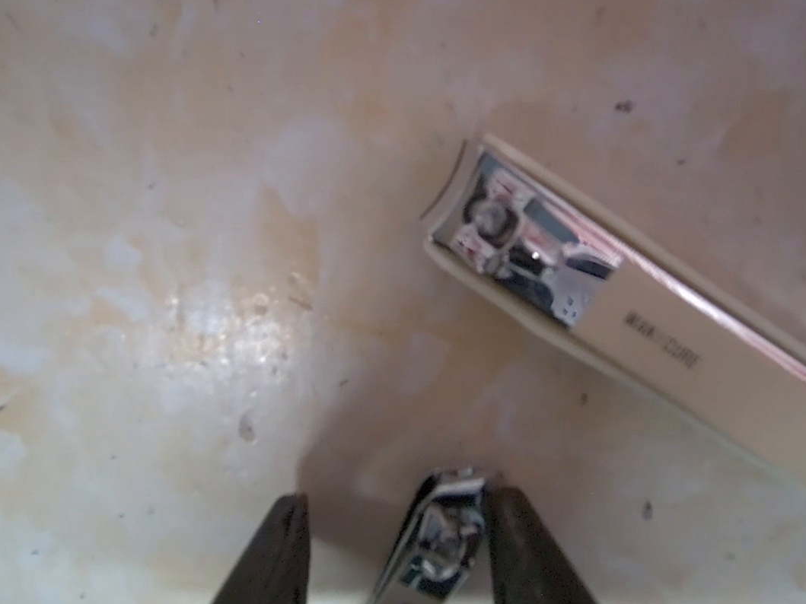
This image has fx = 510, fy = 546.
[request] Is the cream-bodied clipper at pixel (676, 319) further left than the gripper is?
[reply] no
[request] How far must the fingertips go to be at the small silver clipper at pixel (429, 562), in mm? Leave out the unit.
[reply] 8
